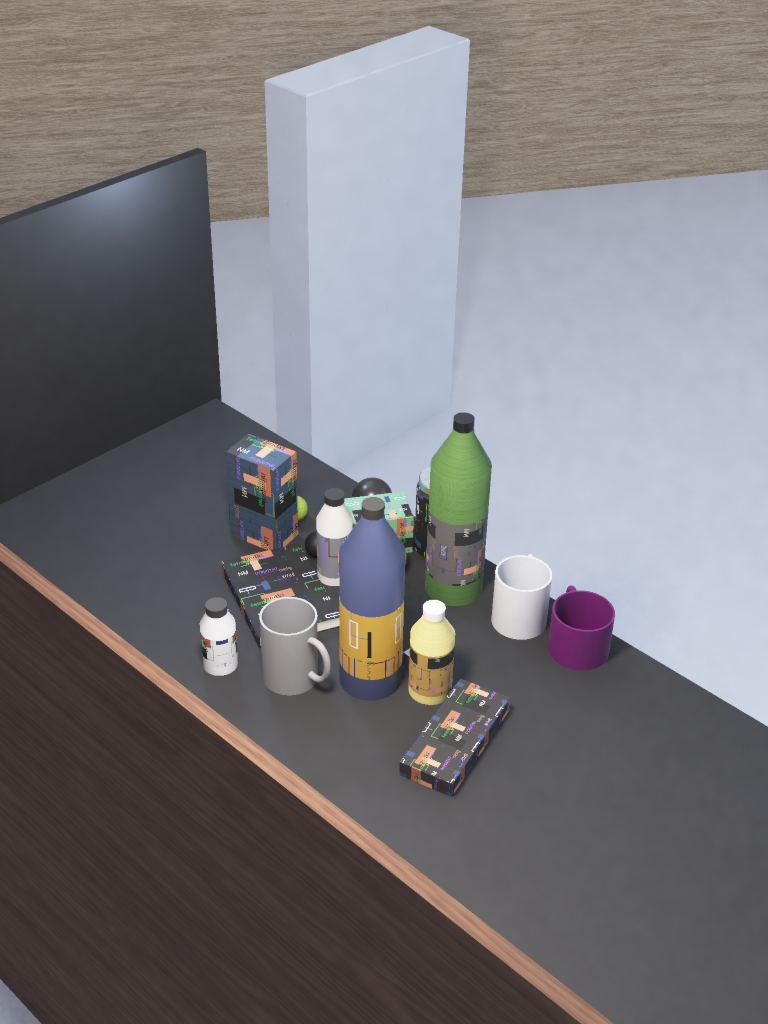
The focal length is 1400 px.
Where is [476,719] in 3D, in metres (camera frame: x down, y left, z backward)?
(0.281, -0.125, -1.889)

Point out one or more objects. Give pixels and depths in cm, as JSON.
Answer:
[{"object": "bottle", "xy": [218, 638], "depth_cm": 194.2}, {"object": "book", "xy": [276, 581], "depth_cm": 212.0}]

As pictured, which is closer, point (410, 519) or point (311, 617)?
point (311, 617)

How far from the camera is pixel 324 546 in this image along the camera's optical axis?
2.10 metres

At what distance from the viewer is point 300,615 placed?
1.96 metres

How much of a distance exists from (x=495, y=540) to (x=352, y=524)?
63.07 inches

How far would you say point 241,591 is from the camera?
6.892 feet

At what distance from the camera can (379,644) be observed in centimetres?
188.9

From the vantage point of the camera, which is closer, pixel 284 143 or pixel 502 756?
pixel 502 756

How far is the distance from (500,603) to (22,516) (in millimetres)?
803

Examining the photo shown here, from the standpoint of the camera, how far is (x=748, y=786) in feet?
6.03

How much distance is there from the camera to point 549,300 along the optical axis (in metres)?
4.71

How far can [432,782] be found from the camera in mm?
1816

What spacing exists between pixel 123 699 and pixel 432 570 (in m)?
0.62

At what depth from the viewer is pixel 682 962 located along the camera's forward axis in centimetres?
162.1

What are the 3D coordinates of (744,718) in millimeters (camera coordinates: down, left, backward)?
(286, -500, -1936)

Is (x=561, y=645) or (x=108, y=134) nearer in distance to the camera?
(x=561, y=645)

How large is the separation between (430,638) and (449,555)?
0.21 meters
